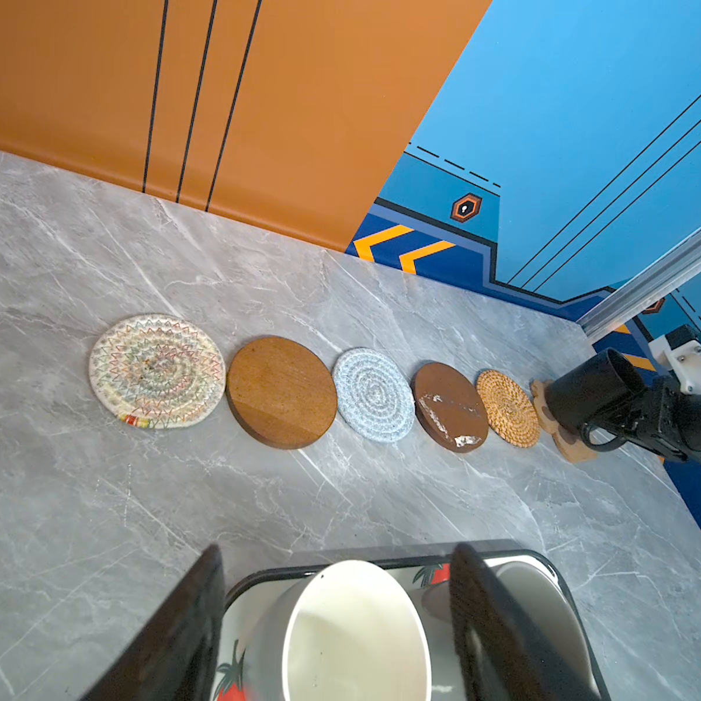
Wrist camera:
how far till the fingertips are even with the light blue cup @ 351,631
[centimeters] 9.0
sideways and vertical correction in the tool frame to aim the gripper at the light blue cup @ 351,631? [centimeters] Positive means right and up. (1.0, -18.6)
